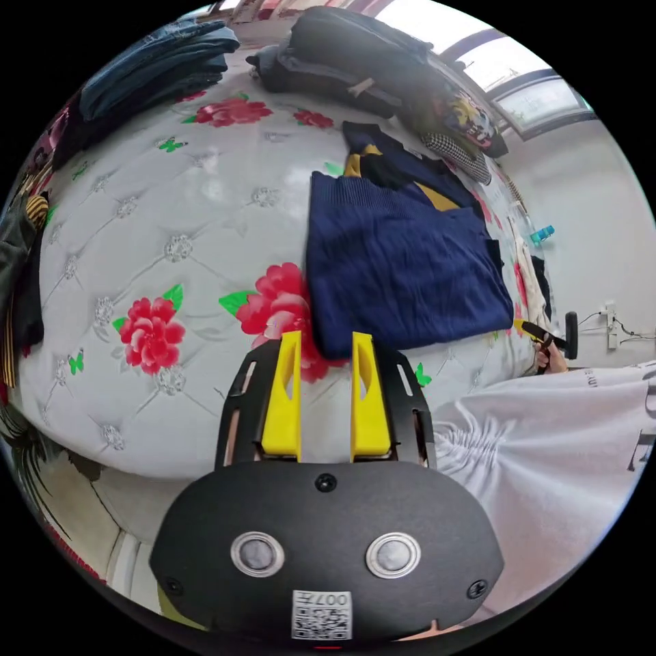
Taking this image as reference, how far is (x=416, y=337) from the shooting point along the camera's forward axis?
28.9cm

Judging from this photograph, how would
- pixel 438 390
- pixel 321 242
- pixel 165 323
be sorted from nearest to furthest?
pixel 165 323 → pixel 321 242 → pixel 438 390

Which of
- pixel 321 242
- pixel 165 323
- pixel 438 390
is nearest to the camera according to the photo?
pixel 165 323

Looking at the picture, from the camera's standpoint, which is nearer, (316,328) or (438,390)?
(316,328)

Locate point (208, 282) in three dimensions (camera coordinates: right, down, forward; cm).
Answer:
(-14.4, -6.0, 19.5)

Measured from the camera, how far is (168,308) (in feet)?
0.576

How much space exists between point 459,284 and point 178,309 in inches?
18.35

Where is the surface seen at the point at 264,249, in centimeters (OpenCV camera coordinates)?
(-8.3, -10.5, 21.9)

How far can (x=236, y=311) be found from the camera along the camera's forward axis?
0.206m

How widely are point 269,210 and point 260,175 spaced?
0.071m

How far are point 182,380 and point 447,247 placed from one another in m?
0.500

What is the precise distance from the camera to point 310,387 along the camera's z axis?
0.227m

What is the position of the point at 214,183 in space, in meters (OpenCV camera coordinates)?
(-0.166, -0.215, 0.195)

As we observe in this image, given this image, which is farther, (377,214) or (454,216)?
(454,216)

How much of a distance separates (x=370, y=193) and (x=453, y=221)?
0.857 feet

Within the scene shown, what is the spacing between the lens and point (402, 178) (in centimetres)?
31.0

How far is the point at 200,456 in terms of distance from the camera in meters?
0.171

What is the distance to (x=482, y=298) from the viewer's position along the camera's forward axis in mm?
376

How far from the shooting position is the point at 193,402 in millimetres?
176

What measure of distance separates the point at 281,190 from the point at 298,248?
0.331 ft

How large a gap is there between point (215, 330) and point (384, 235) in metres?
0.265

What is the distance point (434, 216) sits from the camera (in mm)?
333

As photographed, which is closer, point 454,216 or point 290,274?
point 290,274
